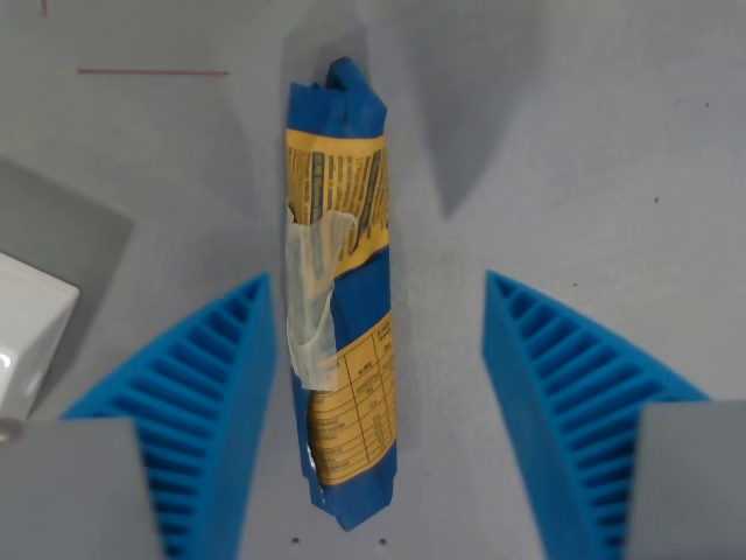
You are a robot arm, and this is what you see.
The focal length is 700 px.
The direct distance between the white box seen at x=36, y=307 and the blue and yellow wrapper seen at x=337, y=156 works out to 11.0 cm.
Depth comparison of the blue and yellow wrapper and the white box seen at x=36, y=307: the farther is the white box.
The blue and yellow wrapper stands 3.5 cm high.
